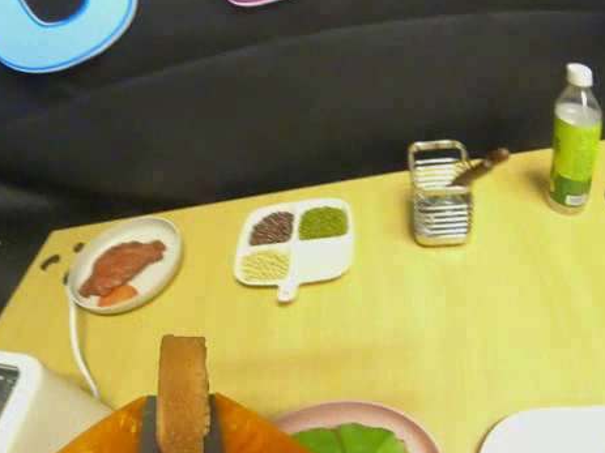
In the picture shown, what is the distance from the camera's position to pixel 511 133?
0.650m

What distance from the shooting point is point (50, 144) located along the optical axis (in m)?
0.671

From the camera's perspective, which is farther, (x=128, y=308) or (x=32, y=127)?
(x=32, y=127)

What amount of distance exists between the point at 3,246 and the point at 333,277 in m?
0.857

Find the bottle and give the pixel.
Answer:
(574, 139)

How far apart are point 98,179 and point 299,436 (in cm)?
63.7

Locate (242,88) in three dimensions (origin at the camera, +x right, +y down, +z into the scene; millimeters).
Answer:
(-80, -236, 604)

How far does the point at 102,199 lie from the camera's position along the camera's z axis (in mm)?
776

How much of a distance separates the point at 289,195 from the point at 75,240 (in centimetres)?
43.6

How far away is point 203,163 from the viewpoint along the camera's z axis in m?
0.712

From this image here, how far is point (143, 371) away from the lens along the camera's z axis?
1.547ft

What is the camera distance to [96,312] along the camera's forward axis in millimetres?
574

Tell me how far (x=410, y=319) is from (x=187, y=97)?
0.479 meters

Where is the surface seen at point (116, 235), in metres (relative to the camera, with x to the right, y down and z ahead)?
(-0.320, 0.018, 0.695)

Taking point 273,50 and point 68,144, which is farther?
point 68,144

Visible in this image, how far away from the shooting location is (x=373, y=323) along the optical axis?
464mm

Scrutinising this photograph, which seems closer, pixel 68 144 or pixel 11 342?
pixel 11 342

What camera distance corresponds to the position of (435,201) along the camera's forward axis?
50.7 centimetres
